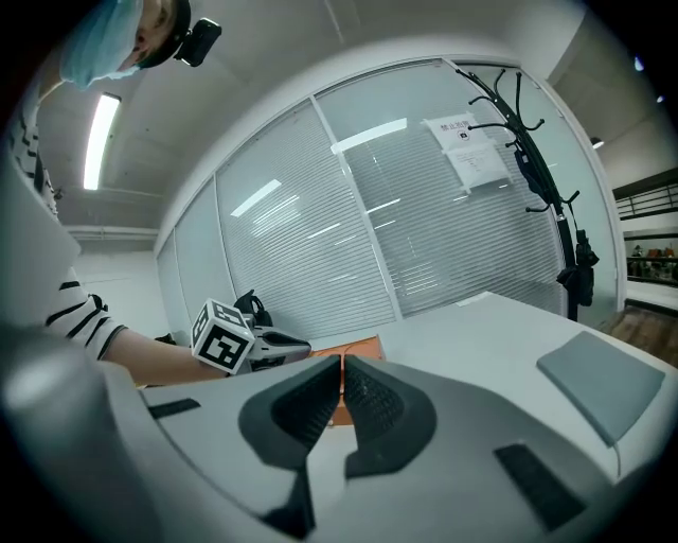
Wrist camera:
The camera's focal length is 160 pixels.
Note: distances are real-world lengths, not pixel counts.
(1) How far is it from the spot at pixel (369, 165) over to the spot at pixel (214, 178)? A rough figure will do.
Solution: 140 cm
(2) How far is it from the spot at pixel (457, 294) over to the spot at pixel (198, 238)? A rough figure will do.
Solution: 211 cm
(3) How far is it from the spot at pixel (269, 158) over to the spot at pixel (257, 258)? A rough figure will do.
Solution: 73 cm
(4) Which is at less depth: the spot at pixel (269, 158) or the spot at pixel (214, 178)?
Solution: The spot at pixel (269, 158)
